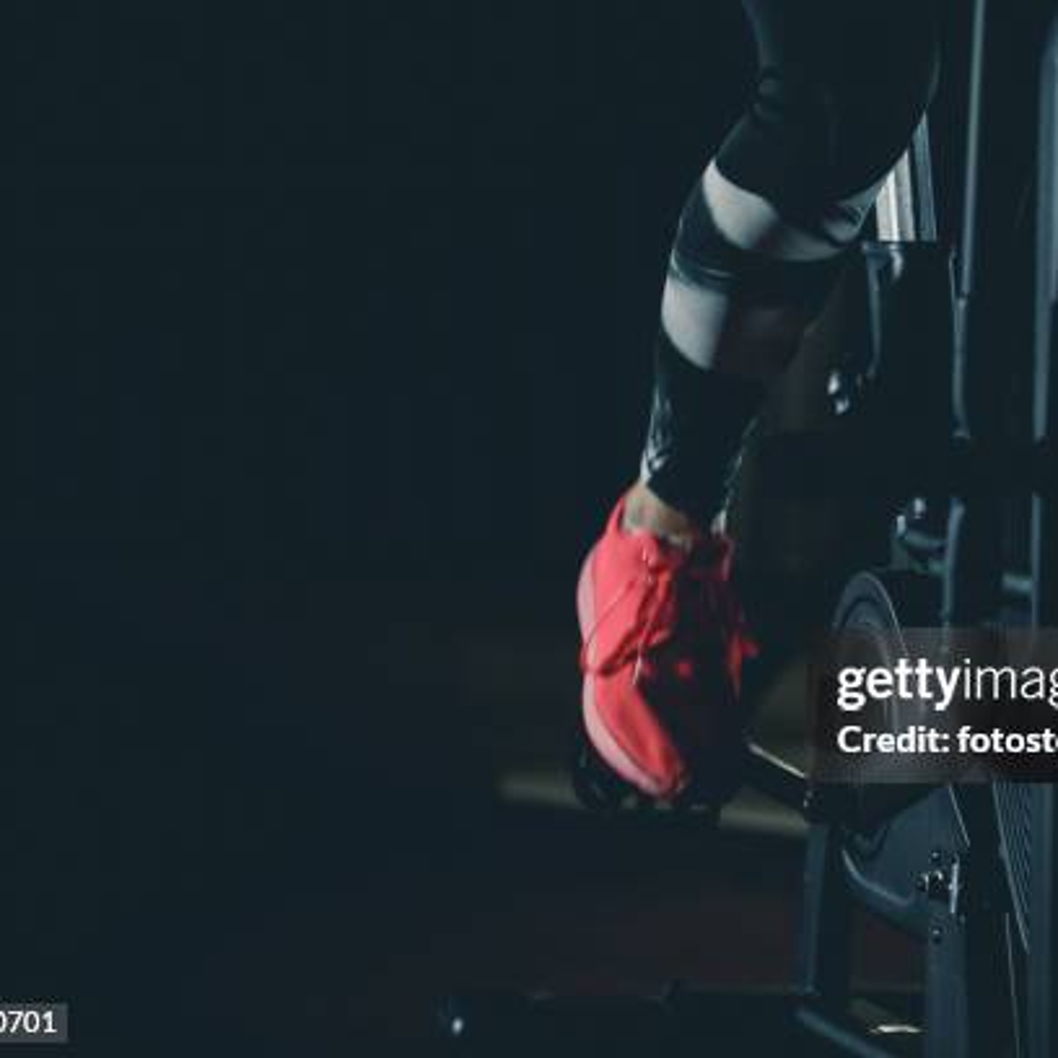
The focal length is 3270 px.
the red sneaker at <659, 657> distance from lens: 243.5cm.
